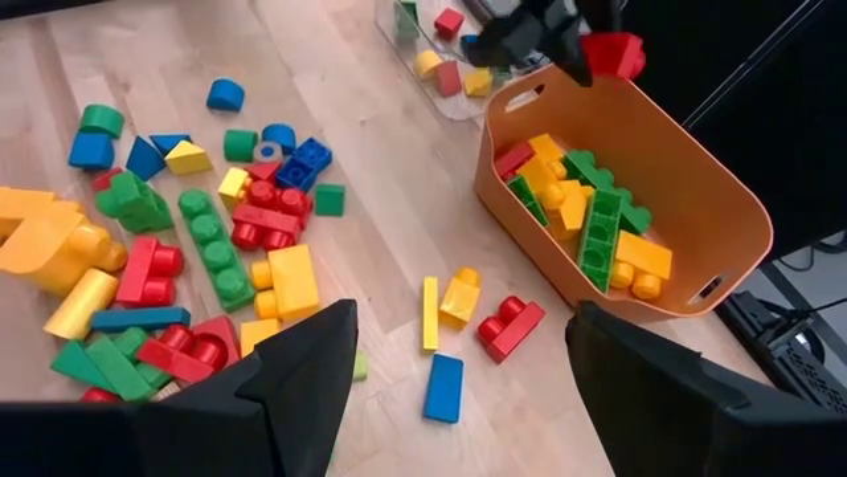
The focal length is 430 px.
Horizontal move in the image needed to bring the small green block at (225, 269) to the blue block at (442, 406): right.
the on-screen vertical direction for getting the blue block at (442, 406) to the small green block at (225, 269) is up
